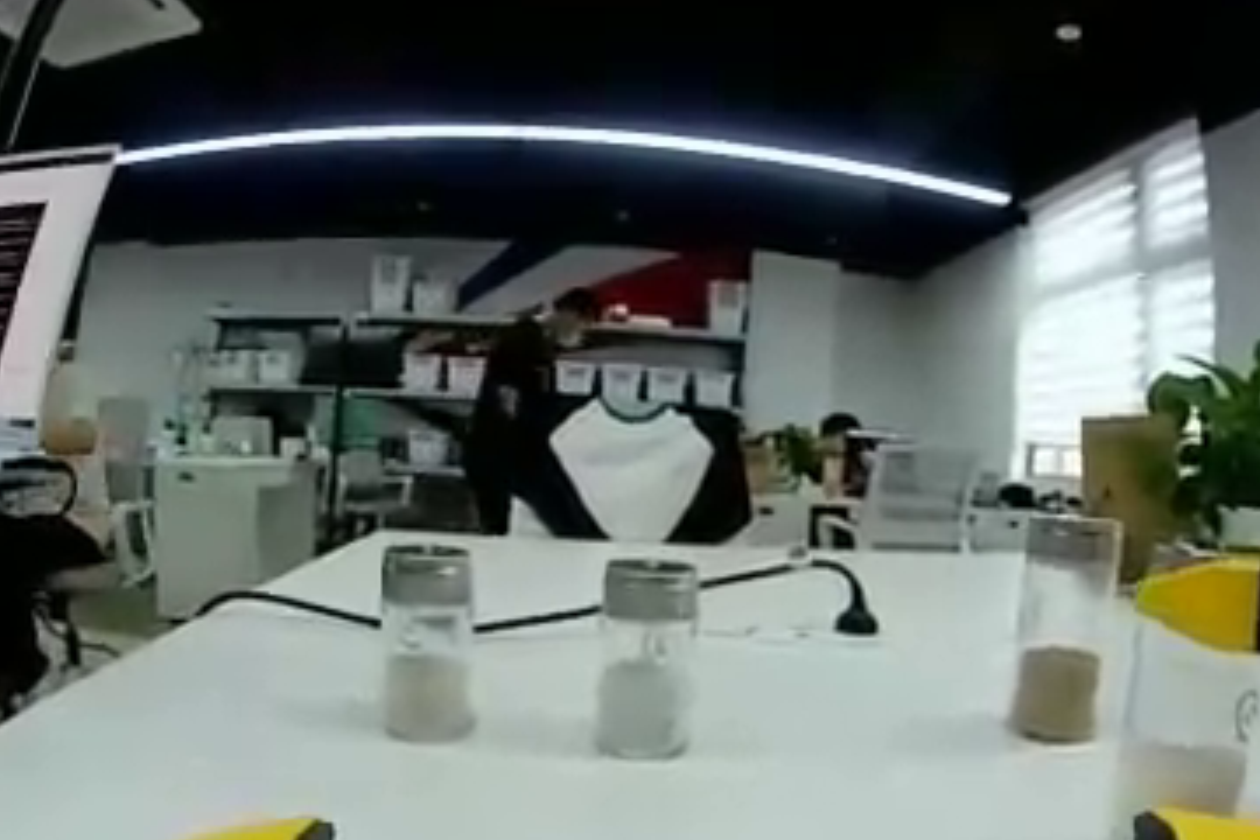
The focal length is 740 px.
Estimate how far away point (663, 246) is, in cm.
494.0
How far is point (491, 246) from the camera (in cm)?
483.3
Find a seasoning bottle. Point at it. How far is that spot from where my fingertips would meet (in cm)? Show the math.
Where the fingertips would meet: pixel (729, 787), depth ≈ 12.4 cm
Seasoning bottle: pixel (652, 600), depth ≈ 32.0 cm
Ahead = object depth - fingertip depth = 32.0 - 12.4 = 19.6 cm
Right of the fingertips ≈ -3.7 cm
Down from the fingertips ≈ -0.8 cm
Total distance = √(ahead² + right² + down²) = √(19.6² + (-3.7)² + (-0.8)²) = 20.0 cm
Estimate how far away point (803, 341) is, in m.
5.153
